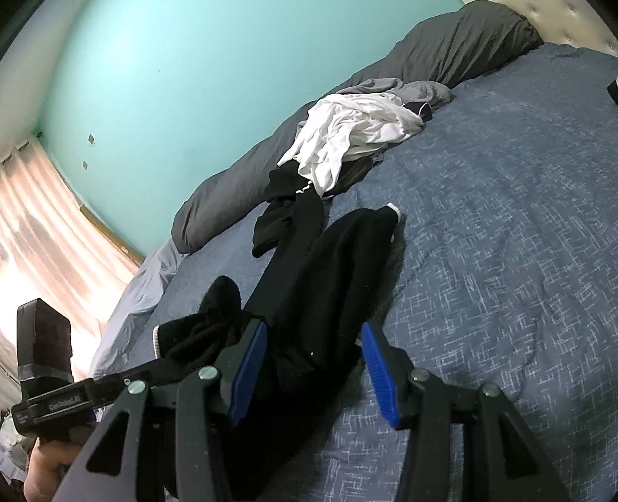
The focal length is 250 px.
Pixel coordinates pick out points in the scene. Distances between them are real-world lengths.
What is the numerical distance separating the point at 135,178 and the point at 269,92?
1004 mm

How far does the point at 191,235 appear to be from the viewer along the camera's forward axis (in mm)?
1036

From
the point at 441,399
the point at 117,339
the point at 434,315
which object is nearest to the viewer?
the point at 441,399

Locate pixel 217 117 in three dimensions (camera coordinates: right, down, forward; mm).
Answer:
(-421, -621, 976)

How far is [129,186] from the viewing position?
4.181 feet

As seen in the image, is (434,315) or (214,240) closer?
(434,315)

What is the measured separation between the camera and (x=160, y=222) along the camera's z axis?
4.725 feet

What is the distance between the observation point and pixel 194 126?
1010 mm

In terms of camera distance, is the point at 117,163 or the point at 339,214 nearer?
the point at 339,214

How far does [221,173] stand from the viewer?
3.415 ft

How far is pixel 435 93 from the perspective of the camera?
1.579 ft

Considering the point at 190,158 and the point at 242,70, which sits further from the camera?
the point at 190,158

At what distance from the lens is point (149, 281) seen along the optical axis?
114.2 centimetres

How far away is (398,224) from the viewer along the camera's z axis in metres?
0.315

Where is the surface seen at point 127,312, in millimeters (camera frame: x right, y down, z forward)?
(-862, 276, 925)

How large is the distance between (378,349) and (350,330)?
131mm

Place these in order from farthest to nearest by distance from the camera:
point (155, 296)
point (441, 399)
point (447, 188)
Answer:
point (155, 296)
point (447, 188)
point (441, 399)

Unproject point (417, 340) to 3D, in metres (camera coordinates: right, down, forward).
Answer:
(0.095, 0.077, 0.193)

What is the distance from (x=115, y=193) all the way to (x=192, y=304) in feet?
4.436

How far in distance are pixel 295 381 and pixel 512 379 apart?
17.4 centimetres

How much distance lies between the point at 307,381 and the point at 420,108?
0.622 metres

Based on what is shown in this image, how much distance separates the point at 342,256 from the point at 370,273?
1.42 inches

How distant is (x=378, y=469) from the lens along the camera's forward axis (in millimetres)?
130
